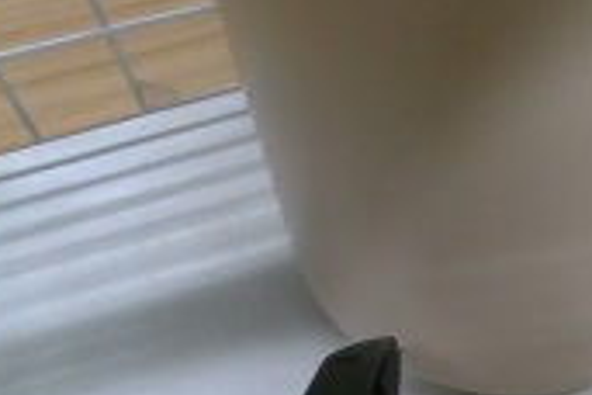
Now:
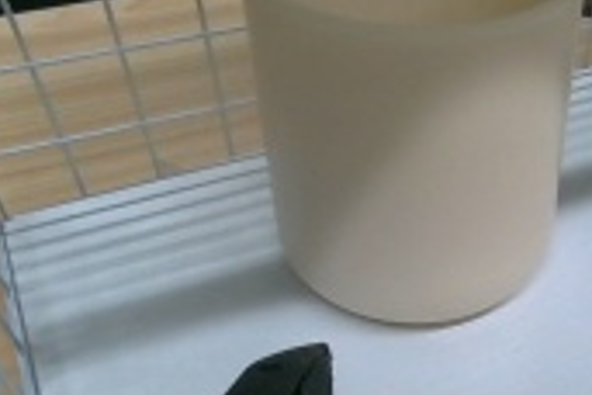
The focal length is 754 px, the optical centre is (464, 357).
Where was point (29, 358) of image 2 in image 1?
out of view
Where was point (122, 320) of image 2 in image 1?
[54, 356]
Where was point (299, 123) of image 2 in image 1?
[271, 55]
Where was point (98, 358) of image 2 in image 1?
out of view
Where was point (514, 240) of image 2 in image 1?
out of view
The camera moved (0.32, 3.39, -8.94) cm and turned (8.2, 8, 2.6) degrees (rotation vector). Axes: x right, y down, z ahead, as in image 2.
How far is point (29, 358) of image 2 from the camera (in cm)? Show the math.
Same point in image 1: out of view, so can't triangulate
Depth by eye ≈ 21.0 cm
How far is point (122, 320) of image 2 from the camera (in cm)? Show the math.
Same point in image 1: (54, 356)
Lens distortion: small
Corrected for the turn = (54, 356) rotated by (-8.2, -8, -2.6) degrees = (-98, 493)
Parallax in x = -98 - 122 = -220 px
Pixels from centre = -98 - 464 = -562 px
Depth = (focal length * move right - pixels from centre * move ahead) / parallax = (754 * 0.32 - (-562) * (-8.94)) / (-220) = (241.28 - 5024.28) / (-220) = -4783 / (-220) = 21.7 cm
